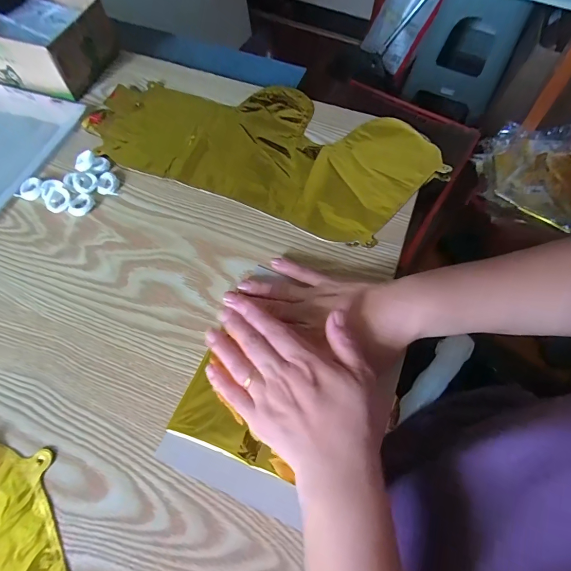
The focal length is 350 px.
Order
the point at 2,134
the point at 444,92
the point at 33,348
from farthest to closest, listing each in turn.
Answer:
the point at 444,92
the point at 2,134
the point at 33,348

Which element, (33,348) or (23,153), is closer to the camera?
(33,348)

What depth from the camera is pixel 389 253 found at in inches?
14.82

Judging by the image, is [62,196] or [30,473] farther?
[62,196]

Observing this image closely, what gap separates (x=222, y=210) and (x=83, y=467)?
0.274m

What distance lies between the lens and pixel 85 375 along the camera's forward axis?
31.4 centimetres

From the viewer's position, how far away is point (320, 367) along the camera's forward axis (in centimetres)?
25.3

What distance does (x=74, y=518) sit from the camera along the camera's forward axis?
265 millimetres

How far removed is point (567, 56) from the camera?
30.95 inches

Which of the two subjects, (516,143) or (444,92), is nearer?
(516,143)

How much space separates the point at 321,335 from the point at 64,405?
228 millimetres

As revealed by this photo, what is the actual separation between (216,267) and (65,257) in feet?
0.522

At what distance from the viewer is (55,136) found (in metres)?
0.566

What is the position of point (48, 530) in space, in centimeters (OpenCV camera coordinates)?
(-17.5, 18.1, 26.1)

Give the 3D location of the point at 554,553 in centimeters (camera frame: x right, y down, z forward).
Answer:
(13.6, 13.5, 17.8)

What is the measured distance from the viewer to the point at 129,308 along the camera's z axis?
0.345 meters

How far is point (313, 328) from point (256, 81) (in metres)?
0.500

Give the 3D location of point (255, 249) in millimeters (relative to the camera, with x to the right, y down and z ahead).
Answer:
(-32, -38, 377)

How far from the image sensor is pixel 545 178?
0.709 m

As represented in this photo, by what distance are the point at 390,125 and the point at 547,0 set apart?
144.2cm

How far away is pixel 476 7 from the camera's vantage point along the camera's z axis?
4.860 ft

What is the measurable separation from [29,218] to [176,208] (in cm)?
16.3

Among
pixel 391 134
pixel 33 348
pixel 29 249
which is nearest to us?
pixel 33 348
